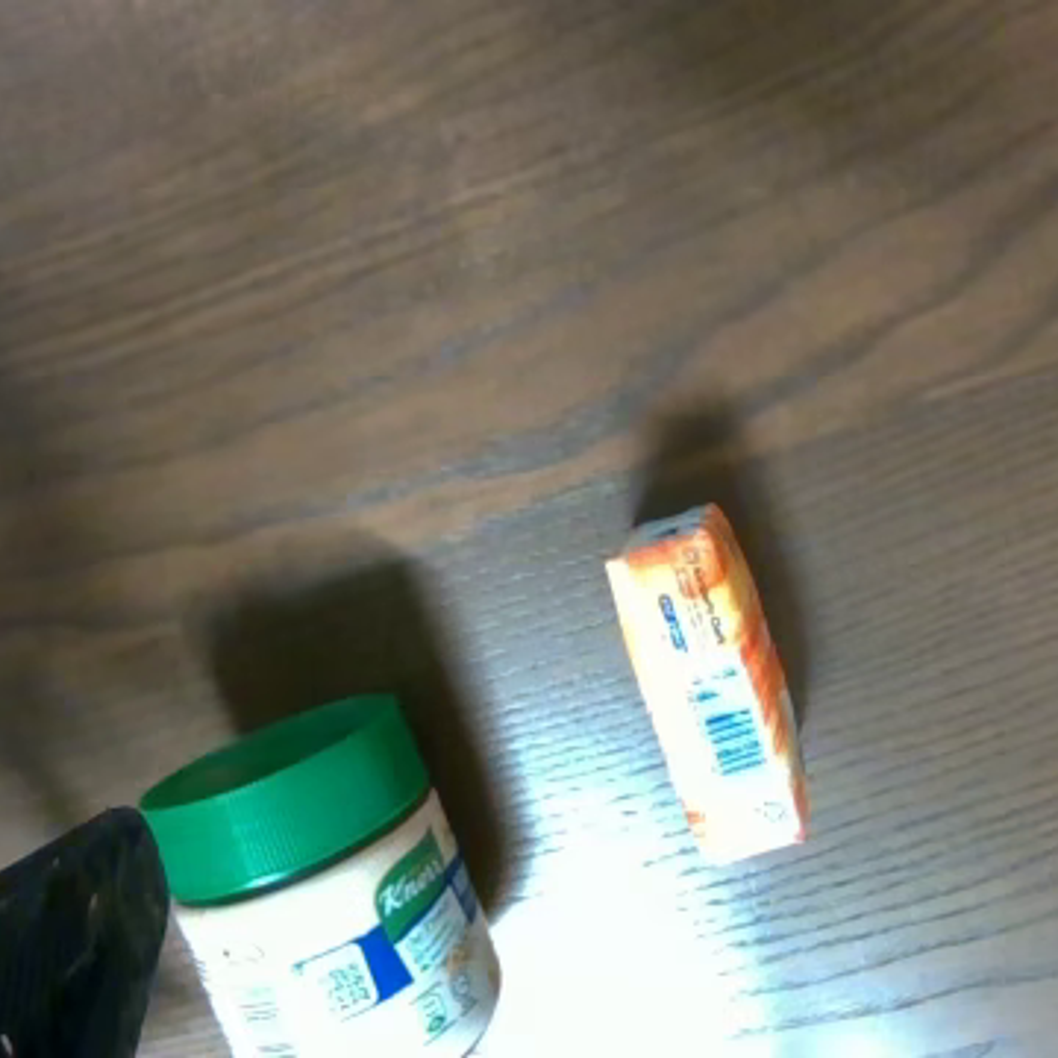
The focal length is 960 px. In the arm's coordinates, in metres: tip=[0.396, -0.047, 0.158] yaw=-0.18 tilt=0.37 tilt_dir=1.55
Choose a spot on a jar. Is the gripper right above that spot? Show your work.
Jar: pixel (330, 921)
Going straight down, the gripper lands at: (654, 650)
Error right in the image ≈ -0.070 m
Error up in the image ≈ -0.061 m
Image right, in the arm's axes = (cos(yaw), sin(yaw)) = (cos(-0.18), sin(-0.18)) = (0.984, -0.179)
Image up, in the arm's axes = (-sin(yaw), cos(yaw)) = (0.179, 0.984)
Move = error right · image right + error up · image up = -0.070 · (0.984, -0.179) + (-0.061) · (0.179, 0.984) = (-0.080, -0.047) m
New position = tip + move = (0.396, -0.047) + (-0.080, -0.047) = (0.316, -0.094) m
Distance to move = √((-0.080)² + (-0.047)²) = 0.093 m
Lined up (within 0.02 m)? 0.093 ≥ 0.02, so no
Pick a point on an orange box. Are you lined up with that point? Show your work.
Orange box: pixel (703, 656)
Going straight down, the gripper lands at: (654, 650)
Error right in the image ≈ 0.011 m
Error up in the image ≈ -0.002 m
Image right, in the arm's axes = (cos(yaw), sin(yaw)) = (cos(-0.18), sin(-0.18)) = (0.984, -0.179)
Image up, in the arm's axes = (-sin(yaw), cos(yaw)) = (0.179, 0.984)
Move = error right · image right + error up · image up = 0.011 · (0.984, -0.179) + (-0.002) · (0.179, 0.984) = (0.010, -0.004) m
New position = tip + move = (0.396, -0.047) + (0.010, -0.004) = (0.406, -0.051) m
Distance to move = √(0.010² + (-0.004)²) = 0.011 m
Lined up (within 0.02 m)? 0.011 < 0.02, so yes
